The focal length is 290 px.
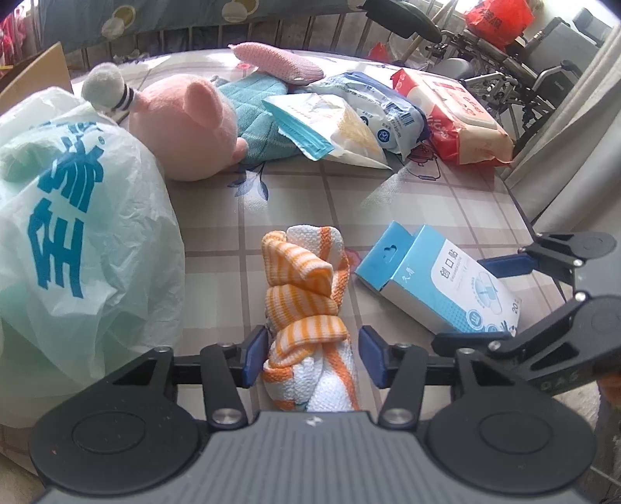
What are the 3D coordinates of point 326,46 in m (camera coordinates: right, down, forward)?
(0.067, -1.139, 1.206)

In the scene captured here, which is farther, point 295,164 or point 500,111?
point 500,111

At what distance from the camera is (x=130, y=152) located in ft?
0.328

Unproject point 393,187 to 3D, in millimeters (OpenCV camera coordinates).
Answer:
(76, -73, 264)

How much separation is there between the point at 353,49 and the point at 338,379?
5.435ft

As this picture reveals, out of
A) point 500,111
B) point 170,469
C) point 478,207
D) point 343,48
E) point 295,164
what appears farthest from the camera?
point 343,48

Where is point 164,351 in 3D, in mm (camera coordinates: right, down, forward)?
(-52, 31, 89)

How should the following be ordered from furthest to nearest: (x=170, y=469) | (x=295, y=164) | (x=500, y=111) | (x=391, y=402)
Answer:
(x=500, y=111)
(x=295, y=164)
(x=391, y=402)
(x=170, y=469)

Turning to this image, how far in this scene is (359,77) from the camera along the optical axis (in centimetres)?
28.5

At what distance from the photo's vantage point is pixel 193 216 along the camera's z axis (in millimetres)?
199

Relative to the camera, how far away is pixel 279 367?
126 millimetres

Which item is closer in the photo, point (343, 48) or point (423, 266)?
point (423, 266)

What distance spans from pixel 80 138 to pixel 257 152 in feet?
0.562

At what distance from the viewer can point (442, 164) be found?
1.001 ft

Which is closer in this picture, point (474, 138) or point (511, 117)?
point (474, 138)

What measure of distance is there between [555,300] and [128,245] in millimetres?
361

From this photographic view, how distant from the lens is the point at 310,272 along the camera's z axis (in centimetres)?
13.5

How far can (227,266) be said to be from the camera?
0.187 metres

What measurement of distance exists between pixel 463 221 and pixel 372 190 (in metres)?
0.101

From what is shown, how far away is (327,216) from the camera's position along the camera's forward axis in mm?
226

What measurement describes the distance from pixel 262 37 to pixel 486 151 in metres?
1.361

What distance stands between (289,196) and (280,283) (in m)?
0.106

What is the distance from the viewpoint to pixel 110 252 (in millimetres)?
86
